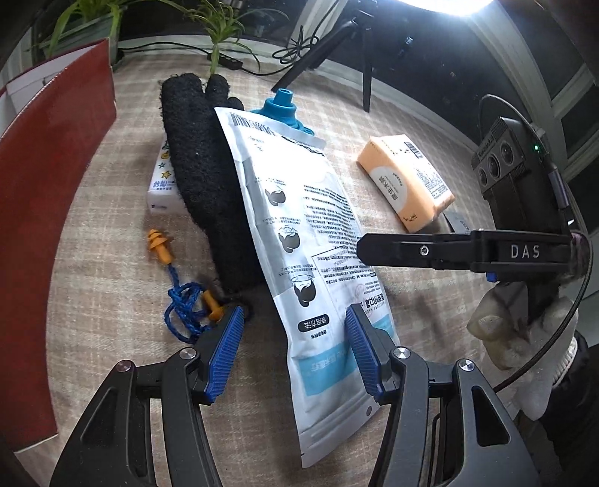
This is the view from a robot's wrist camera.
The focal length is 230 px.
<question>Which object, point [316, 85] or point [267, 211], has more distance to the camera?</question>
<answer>Of point [316, 85] and point [267, 211], the one farther from the camera is point [316, 85].</answer>
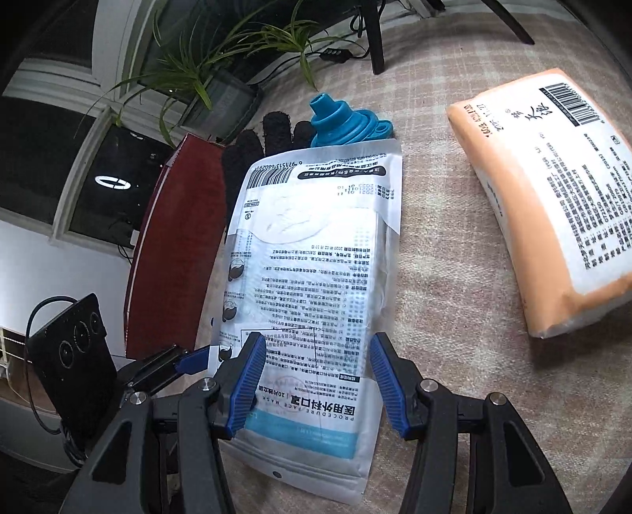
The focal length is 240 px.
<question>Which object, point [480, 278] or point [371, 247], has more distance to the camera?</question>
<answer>Of point [480, 278] and point [371, 247], the one farther from the camera is point [371, 247].</answer>
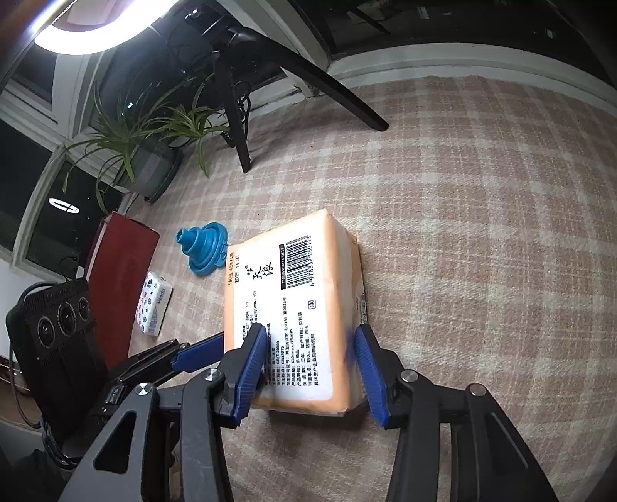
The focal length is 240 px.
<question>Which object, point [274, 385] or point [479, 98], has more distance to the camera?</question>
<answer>Of point [274, 385] and point [479, 98], the one farther from the camera is point [479, 98].</answer>
